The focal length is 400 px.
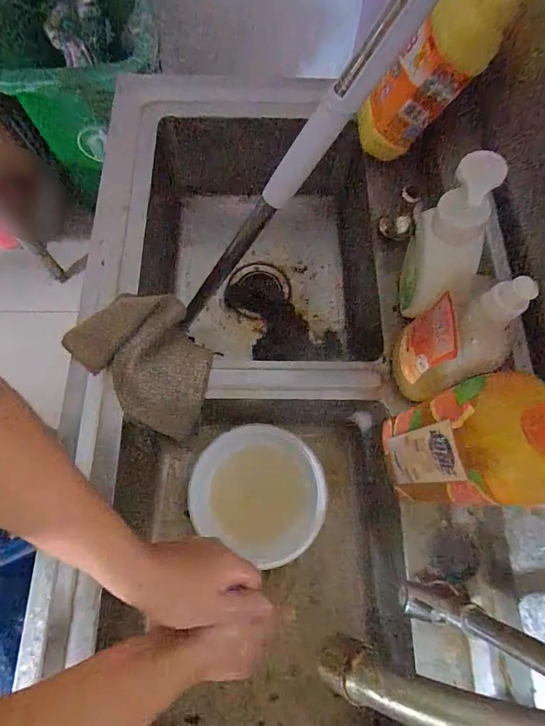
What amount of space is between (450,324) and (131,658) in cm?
39.2

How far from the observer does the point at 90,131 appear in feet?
3.468

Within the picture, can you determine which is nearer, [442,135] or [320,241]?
[442,135]

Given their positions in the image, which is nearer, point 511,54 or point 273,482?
point 511,54

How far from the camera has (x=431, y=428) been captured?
0.332 meters

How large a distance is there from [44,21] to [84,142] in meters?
0.319

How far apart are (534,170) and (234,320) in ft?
1.569

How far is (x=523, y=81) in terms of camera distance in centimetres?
45.5

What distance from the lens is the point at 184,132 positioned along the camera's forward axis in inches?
25.02

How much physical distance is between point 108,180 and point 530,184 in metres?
1.118

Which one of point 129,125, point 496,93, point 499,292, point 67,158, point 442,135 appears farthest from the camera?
point 67,158

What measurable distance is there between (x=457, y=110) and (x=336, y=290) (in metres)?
0.295

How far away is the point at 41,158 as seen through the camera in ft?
3.769

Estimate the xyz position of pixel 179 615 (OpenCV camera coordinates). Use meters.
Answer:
(-0.078, 0.211, 0.328)

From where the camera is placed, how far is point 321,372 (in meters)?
0.471

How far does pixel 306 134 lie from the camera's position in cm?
35.6

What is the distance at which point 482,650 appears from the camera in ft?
1.259

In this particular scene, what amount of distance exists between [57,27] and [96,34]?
0.389 feet

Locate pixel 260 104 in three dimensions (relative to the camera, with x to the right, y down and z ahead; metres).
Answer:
(-0.020, -0.397, 0.610)

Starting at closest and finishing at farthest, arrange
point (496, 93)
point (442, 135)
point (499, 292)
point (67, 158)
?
point (499, 292) → point (496, 93) → point (442, 135) → point (67, 158)

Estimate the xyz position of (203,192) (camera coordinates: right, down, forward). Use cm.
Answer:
(-13.0, -31.7, 73.8)

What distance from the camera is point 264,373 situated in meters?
0.468
